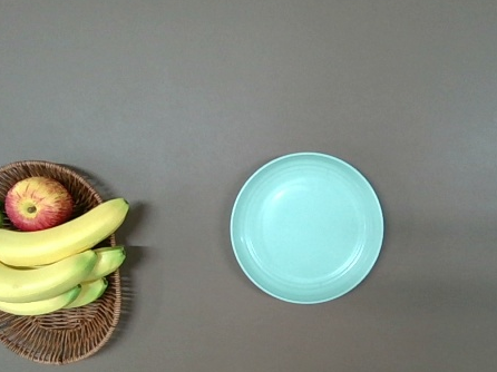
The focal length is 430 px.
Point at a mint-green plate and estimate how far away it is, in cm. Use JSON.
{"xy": [308, 215], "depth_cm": 57.9}
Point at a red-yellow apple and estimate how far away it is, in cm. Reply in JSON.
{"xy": [38, 204], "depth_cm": 52.8}
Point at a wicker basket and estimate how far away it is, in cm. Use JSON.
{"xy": [67, 335], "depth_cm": 61.2}
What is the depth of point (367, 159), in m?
0.57
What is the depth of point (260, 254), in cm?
58.7
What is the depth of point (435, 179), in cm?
57.0
